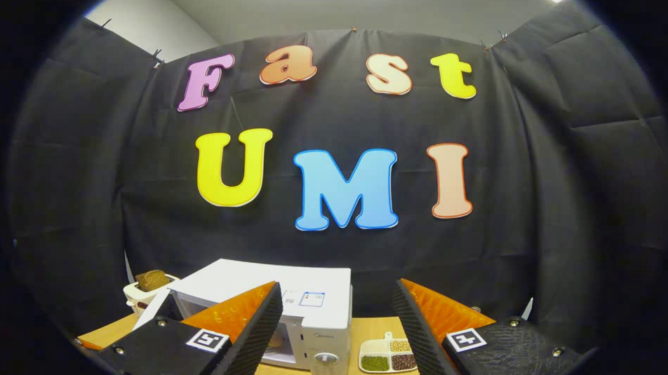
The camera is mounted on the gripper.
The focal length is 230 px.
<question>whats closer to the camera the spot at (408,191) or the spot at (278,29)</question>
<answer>the spot at (408,191)</answer>
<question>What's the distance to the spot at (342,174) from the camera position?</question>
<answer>74.6 cm</answer>
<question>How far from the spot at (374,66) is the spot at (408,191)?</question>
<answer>57.6 cm</answer>
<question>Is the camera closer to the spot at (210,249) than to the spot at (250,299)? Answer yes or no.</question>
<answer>no</answer>
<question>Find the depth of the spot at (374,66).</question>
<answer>76.9 cm</answer>
